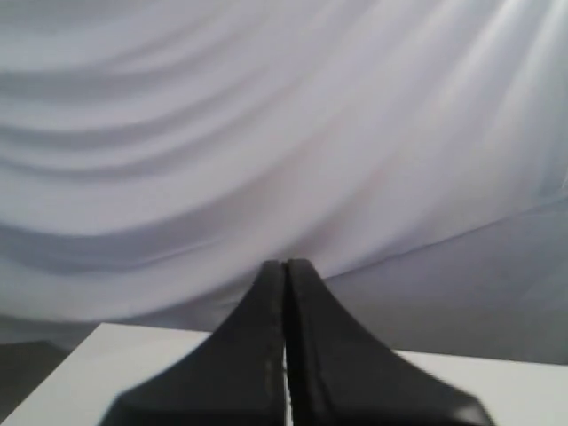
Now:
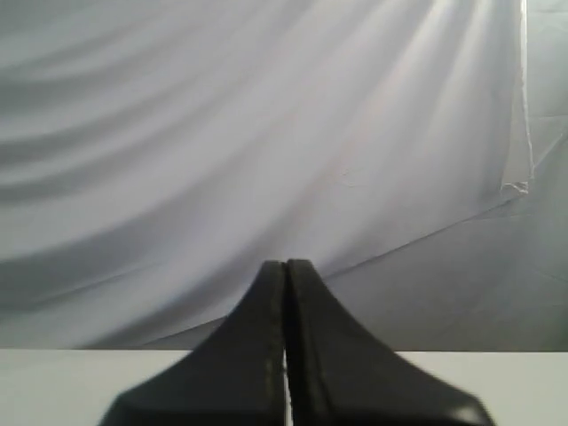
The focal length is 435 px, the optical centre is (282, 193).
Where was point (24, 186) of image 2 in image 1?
[112, 170]
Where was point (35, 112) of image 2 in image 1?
[118, 104]
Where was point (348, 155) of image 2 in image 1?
[408, 148]
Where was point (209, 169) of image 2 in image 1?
[274, 159]
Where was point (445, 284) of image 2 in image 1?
[497, 271]
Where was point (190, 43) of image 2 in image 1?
[257, 37]
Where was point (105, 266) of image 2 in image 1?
[183, 241]
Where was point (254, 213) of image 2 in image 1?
[314, 200]
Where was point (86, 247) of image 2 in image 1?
[166, 224]
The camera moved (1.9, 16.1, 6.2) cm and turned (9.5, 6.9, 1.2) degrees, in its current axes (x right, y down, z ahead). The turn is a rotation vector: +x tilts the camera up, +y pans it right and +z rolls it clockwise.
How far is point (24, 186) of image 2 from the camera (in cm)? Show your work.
In image 1: (112, 170)
Lens distortion: small
With the camera's turn undone = (112, 170) rotated by (-9.5, -6.9, -1.2) degrees = (47, 248)
Disparity in y = 248 - 186 = 62 px
Pixels from centre = 248 - 193 = 55 px
Depth = (focal length · move down - pixels from centre · move ahead) / disparity = (435 · 16.1 - 55 · 6.2) / 62 = (7003.5 - 341) / 62 = 6662.5 / 62 = 107.5 cm
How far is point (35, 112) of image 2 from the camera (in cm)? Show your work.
In image 1: (118, 104)
Lens distortion: small
With the camera's turn undone = (118, 104) rotated by (-9.5, -6.9, -1.2) degrees = (58, 179)
Disparity in y = 179 - 112 = 67 px
Pixels from centre = 179 - 193 = -14 px
Depth = (focal length · move down - pixels from centre · move ahead) / disparity = (435 · 16.1 - (-14) · 6.2) / 67 = (7003.5 - (-86.8)) / 67 = 7090.3 / 67 = 105.8 cm
